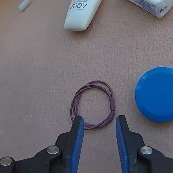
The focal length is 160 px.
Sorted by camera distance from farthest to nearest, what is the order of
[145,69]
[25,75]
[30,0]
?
[30,0]
[25,75]
[145,69]

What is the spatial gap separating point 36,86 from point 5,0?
1.355 ft

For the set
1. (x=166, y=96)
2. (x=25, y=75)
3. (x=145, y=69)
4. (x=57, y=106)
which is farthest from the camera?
(x=25, y=75)

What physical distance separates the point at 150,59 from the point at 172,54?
0.02m

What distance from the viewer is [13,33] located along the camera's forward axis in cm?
30.3

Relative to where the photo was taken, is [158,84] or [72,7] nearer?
[158,84]

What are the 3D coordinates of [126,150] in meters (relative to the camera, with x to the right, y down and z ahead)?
(0.022, 0.035, 0.079)

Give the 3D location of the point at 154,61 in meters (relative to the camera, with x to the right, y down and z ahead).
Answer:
(0.067, -0.025, 0.145)

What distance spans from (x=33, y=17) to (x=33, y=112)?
0.19 meters

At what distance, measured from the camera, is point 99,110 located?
6.37 inches

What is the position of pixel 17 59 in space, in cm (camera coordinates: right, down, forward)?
(-12.5, -4.8, 26.4)

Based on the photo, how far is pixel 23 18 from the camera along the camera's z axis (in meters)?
0.30

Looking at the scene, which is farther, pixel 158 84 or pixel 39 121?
pixel 39 121

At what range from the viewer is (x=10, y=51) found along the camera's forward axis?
285mm

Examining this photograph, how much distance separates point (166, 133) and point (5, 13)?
0.48 meters

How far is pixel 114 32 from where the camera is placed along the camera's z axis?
17.6 centimetres

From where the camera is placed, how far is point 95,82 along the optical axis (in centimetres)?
17.2

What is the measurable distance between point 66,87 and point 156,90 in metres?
0.11

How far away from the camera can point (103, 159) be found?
0.14 m

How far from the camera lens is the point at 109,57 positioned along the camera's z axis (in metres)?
0.17

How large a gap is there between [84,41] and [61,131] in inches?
4.54

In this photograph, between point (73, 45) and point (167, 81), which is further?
point (73, 45)

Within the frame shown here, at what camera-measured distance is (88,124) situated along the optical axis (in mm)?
162
